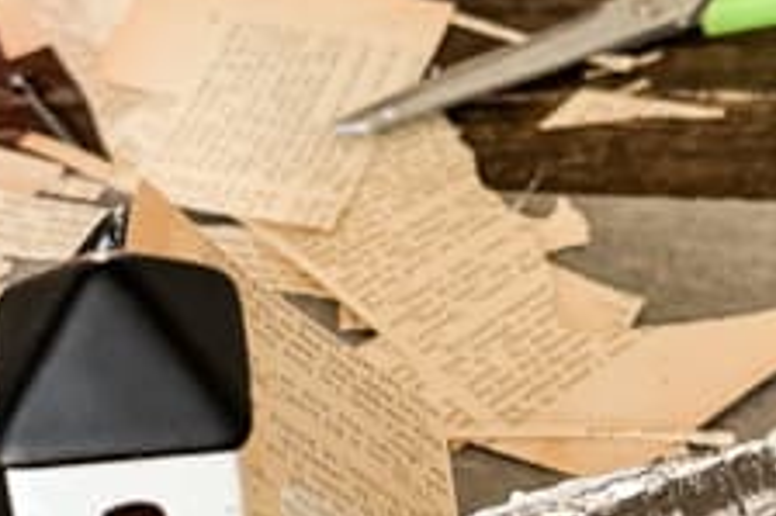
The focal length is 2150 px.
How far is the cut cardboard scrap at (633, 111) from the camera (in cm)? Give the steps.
Edge pixels: (542, 117), (726, 108)
True size ≈ 5.8 cm
Size in the image = √((726 − 542)² + (117 − 108)²) = 184 px
Distance from the camera = focal length × true size / size in the image = 2150 × 5.8 / 184 = 67.8 cm
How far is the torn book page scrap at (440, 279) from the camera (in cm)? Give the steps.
Edge pixels: (358, 152), (584, 380)
True size ≈ 9.2 cm
Size in the image = √((584 − 358)² + (380 − 152)²) = 321 px
Distance from the camera = focal length × true size / size in the image = 2150 × 9.2 / 321 = 61.6 cm
